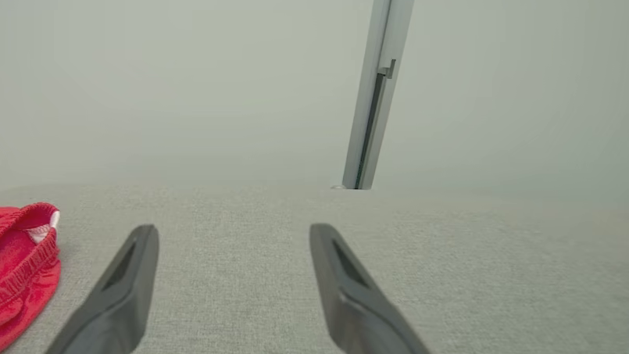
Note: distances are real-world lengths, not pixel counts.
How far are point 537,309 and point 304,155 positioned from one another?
583 mm

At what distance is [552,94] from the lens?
0.851m

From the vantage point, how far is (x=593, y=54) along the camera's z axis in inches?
32.66

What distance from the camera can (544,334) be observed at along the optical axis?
295 mm

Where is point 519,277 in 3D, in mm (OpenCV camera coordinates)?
(175, 88, 360)

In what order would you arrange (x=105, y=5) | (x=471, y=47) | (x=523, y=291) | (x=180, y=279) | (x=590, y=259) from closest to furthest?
(x=180, y=279) → (x=523, y=291) → (x=590, y=259) → (x=105, y=5) → (x=471, y=47)

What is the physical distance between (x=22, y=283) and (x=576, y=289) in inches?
17.42

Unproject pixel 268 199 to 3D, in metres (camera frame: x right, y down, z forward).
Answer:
(-0.055, 0.027, 0.460)

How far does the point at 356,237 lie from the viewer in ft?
1.279

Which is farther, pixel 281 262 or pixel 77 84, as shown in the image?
pixel 77 84

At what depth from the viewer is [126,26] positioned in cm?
69.4

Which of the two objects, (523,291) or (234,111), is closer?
(523,291)

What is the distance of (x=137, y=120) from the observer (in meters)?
0.763

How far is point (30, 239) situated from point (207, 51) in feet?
1.784

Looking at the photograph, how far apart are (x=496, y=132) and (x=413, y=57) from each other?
0.242 metres

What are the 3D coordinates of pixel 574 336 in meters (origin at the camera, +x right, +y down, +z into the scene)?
(0.185, 0.115, 0.298)

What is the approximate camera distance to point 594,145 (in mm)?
907

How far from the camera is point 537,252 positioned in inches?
16.04

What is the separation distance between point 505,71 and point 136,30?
27.87 inches

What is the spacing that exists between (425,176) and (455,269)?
21.59 inches

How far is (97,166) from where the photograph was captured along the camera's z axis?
2.580 ft

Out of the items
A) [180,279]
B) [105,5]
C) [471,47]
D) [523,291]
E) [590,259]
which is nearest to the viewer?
[180,279]

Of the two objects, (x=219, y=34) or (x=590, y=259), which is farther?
(x=219, y=34)
